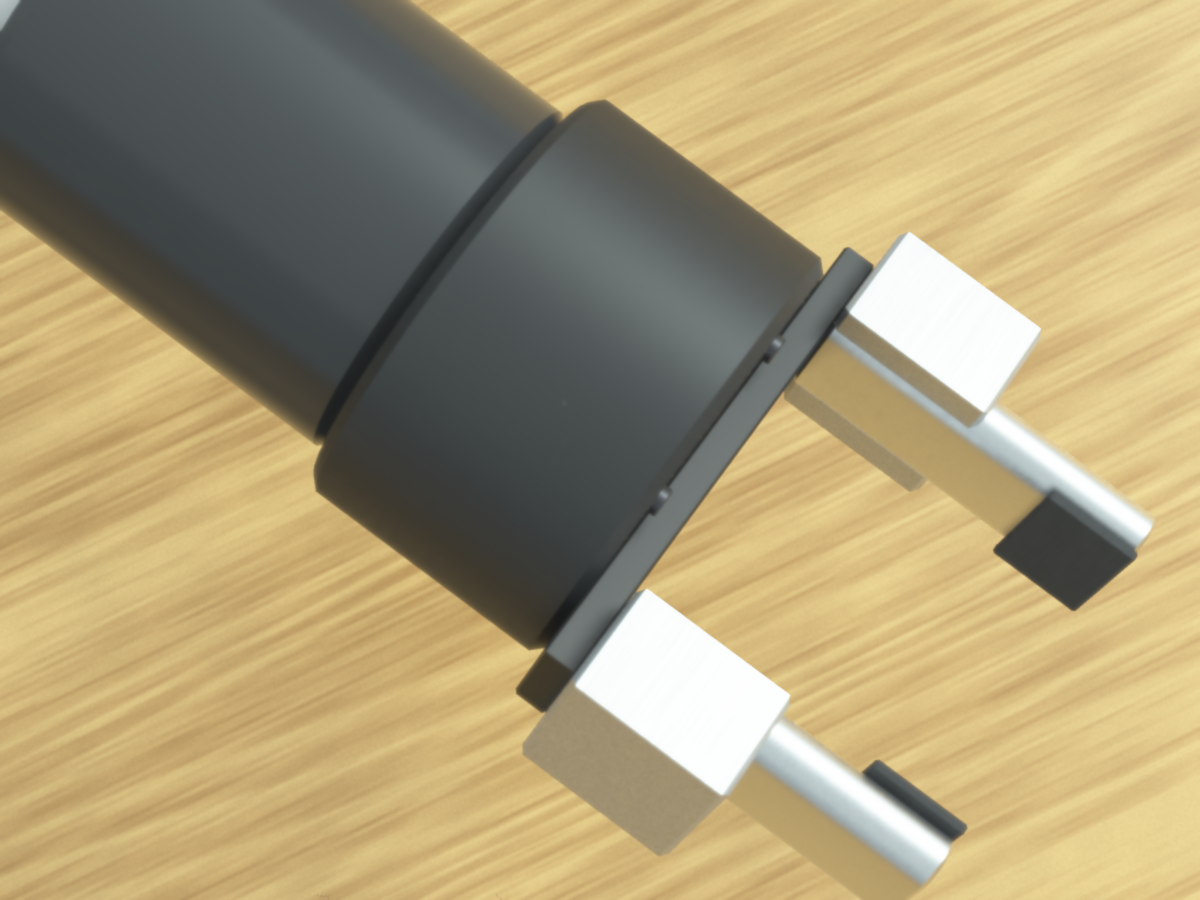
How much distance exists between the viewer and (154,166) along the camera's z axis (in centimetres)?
42.3

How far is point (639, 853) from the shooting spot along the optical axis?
66.3 centimetres

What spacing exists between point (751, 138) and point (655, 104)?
2.5 centimetres

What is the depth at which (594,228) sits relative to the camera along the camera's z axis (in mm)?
418

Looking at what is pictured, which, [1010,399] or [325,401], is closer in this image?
[325,401]

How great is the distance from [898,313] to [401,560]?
0.246m

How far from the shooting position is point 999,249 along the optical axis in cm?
68.5

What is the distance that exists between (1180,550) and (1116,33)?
0.129m

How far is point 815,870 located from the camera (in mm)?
662

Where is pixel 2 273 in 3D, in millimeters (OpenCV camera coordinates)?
(-146, -43, 686)

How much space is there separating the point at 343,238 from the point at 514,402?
0.036 metres

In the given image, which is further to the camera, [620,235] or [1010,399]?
[1010,399]

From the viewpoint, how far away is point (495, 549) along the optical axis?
1.391 feet

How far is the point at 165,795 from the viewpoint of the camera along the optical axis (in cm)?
66.6

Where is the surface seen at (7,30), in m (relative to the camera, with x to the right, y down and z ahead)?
(-0.090, -0.063, 0.425)

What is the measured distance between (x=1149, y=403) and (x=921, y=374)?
242 millimetres

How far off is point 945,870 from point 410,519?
27.2 centimetres

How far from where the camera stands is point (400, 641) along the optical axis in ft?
2.202

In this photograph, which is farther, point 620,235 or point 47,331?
point 47,331

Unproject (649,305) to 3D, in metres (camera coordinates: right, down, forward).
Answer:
(0.007, -0.021, 0.415)

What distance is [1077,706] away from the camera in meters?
0.668
